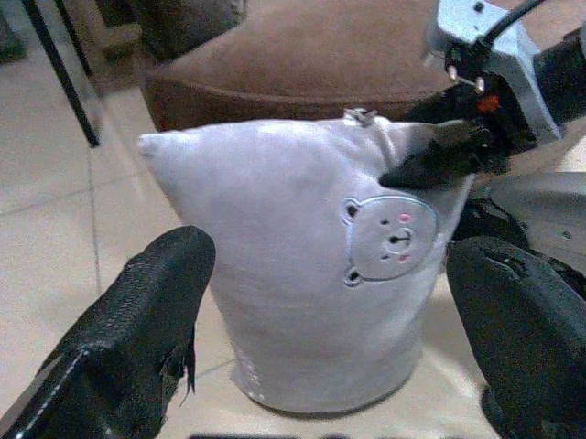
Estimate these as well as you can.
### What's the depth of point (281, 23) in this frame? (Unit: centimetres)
Somewhere near 43.3 cm.

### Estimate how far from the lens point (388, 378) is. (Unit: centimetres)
About 45.2 cm from the camera.

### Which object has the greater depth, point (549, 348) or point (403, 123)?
Probably point (403, 123).

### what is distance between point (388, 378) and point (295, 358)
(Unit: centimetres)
Estimated: 13.3 cm.

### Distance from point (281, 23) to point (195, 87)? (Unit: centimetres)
I'd say 12.5 cm.

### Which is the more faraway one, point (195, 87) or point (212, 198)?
I think point (195, 87).

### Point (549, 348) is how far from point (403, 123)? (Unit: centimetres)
Straight line: 25.6 cm.

